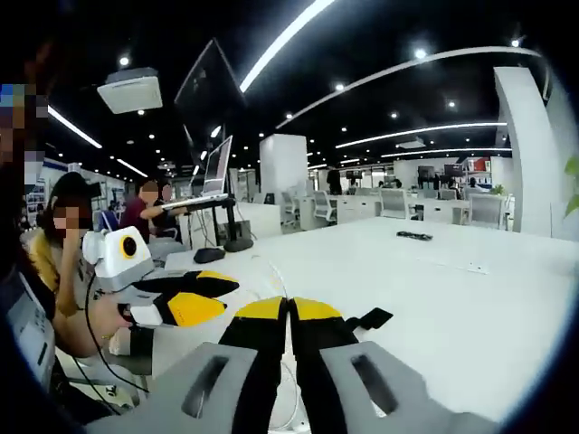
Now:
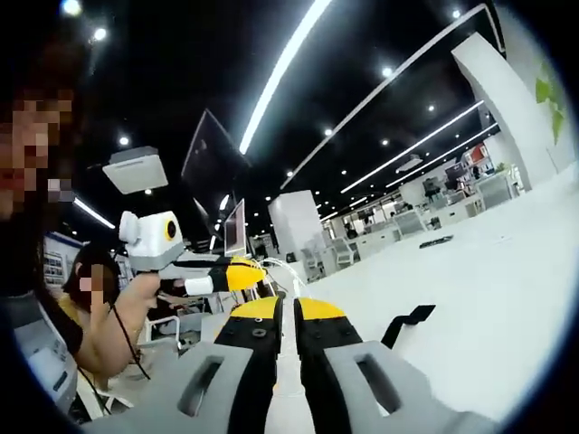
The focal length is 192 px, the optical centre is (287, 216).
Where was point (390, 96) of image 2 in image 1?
[415, 77]
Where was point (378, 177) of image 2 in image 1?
[376, 145]
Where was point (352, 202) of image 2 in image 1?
[343, 160]
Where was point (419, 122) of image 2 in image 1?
[435, 111]
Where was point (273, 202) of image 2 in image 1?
[265, 140]
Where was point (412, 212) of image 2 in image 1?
[399, 190]
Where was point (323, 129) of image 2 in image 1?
[335, 83]
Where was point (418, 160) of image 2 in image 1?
[421, 144]
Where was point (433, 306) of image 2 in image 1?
[391, 316]
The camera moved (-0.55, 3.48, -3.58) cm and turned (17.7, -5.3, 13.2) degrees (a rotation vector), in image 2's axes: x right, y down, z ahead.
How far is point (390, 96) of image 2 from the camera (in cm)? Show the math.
In image 1: (415, 77)
Lens distortion: too large to triangulate
Depth by eye ≈ 255.1 cm
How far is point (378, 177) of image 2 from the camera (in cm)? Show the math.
In image 1: (376, 145)
Lens distortion: too large to triangulate
Depth by eye ≈ 532.8 cm
